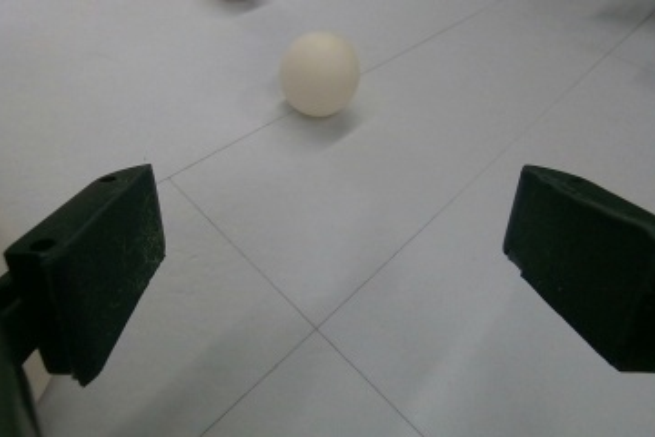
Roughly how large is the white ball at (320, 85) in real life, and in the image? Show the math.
Actual size ≈ 3.7 cm
Edge pixels: (320, 33), (320, 115)
Apparent size = 115 − 33 = 82 px
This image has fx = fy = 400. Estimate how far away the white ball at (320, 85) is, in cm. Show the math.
Distance from the camera = focal length × actual size ÷ apparent size = 400 × 3.7 ÷ 82 = 18.0 cm
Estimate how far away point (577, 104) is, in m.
0.244
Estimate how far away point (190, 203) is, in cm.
16.4
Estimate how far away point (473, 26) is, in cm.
29.2
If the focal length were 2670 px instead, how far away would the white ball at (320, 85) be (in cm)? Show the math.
Distance from the camera = focal length × actual size ÷ apparent size = 2670 × 3.7 ÷ 82 = 120.5 cm
